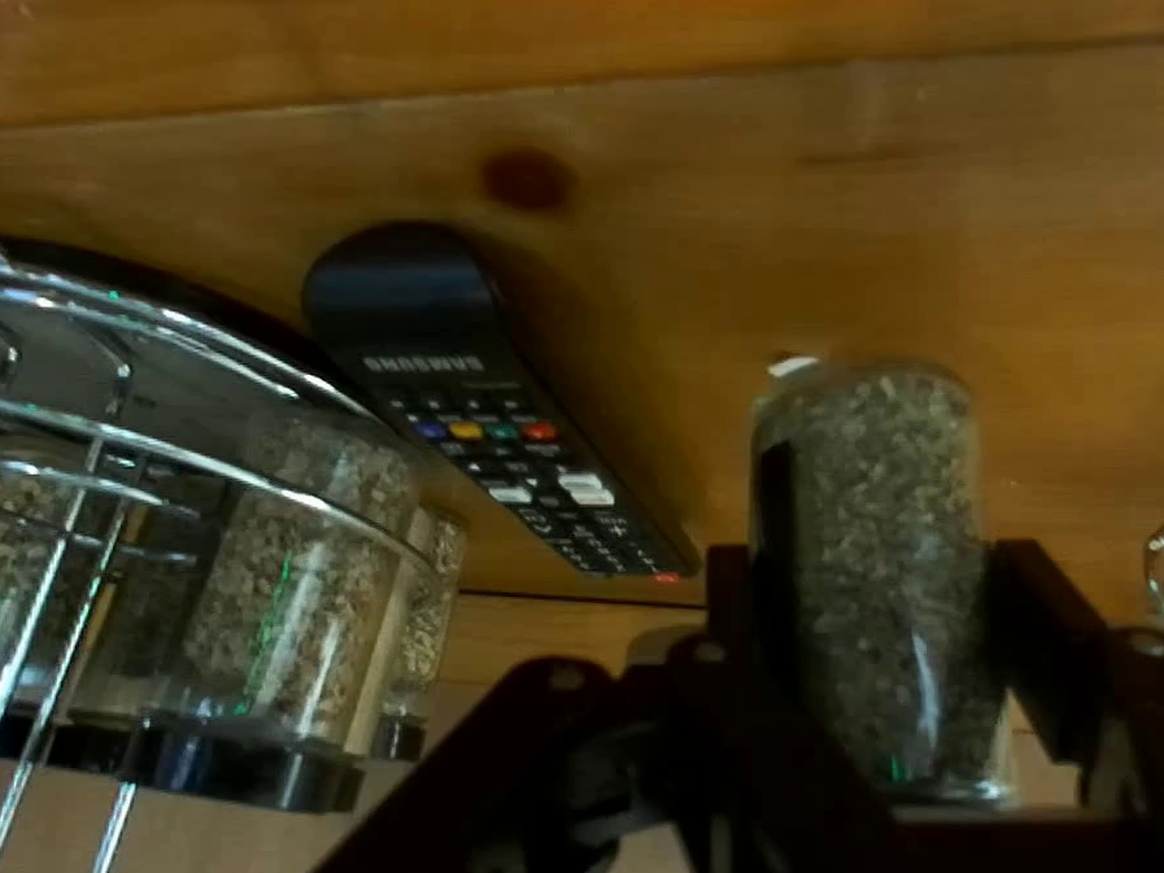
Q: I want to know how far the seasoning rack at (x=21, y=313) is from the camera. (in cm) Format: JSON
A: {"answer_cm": 20.6}
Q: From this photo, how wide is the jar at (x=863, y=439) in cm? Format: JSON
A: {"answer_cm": 3.1}
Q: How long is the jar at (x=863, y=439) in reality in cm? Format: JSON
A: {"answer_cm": 6.9}
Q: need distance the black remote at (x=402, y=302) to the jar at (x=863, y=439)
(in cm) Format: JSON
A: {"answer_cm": 9.0}
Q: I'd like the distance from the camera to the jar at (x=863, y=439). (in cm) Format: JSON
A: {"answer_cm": 15.2}
